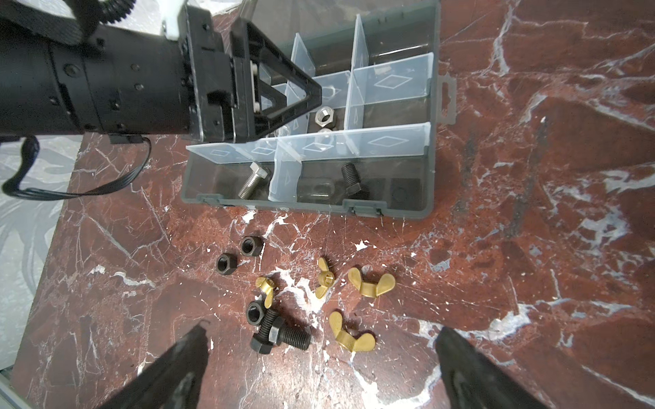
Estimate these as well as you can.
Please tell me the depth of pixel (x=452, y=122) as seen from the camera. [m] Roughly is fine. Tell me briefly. Pixel (x=452, y=122) lies at roughly 0.20 meters from the camera.
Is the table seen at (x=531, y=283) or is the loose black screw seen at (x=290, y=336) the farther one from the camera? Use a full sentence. Comparing how far the table seen at (x=531, y=283) and the loose black screw seen at (x=290, y=336) are from the camera, the farther is the loose black screw.
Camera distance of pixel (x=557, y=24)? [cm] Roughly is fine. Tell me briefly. The depth of pixel (x=557, y=24) is 22 centimeters.
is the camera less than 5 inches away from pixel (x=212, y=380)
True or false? False.
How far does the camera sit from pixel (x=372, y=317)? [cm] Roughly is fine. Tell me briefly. Pixel (x=372, y=317) has a depth from the camera of 23 centimeters.
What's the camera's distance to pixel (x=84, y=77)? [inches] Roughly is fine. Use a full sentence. From where the picture was taken, pixel (x=84, y=77) is about 5 inches away.
